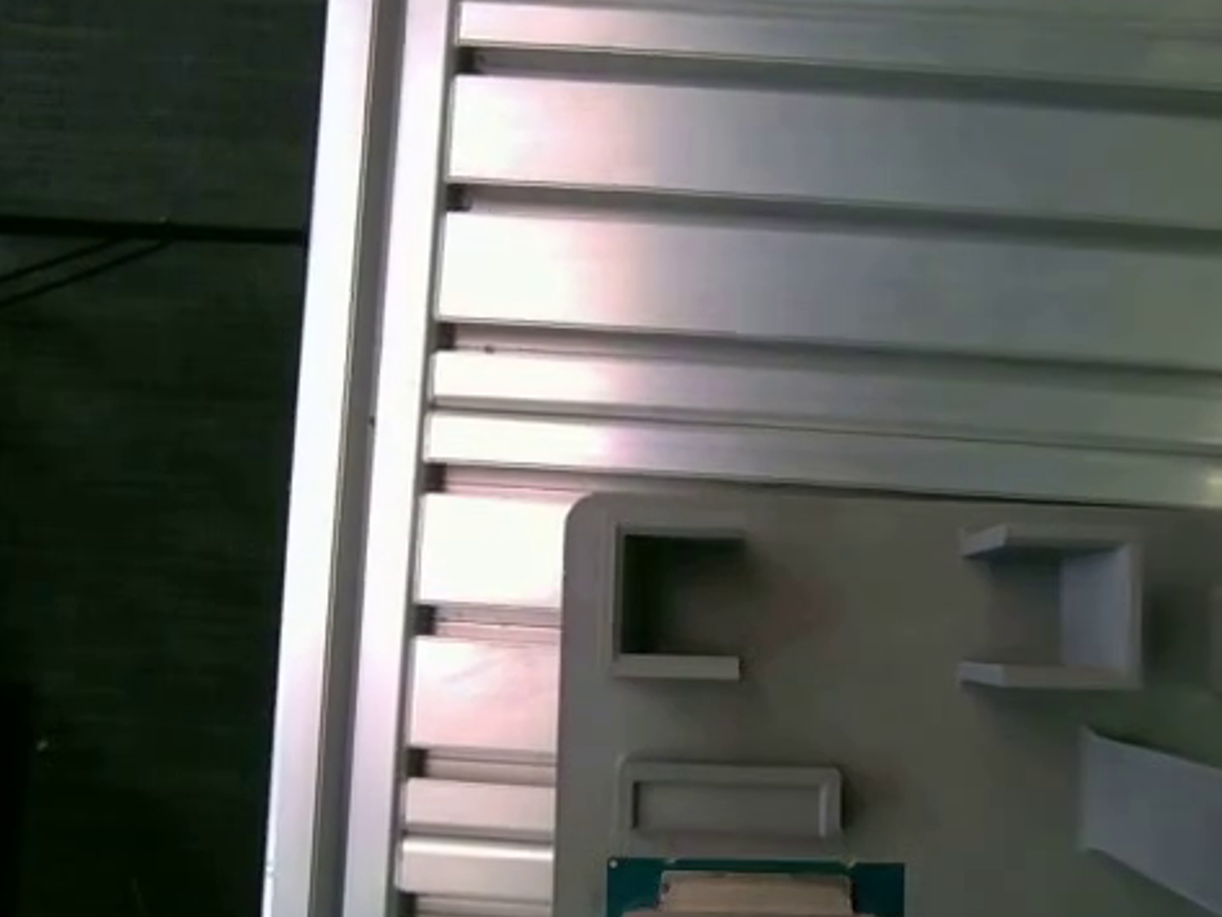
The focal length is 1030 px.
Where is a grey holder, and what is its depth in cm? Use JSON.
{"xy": [1065, 582], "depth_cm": 27.3}
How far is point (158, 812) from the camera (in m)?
1.124
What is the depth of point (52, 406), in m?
1.149
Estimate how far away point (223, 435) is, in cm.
114.2
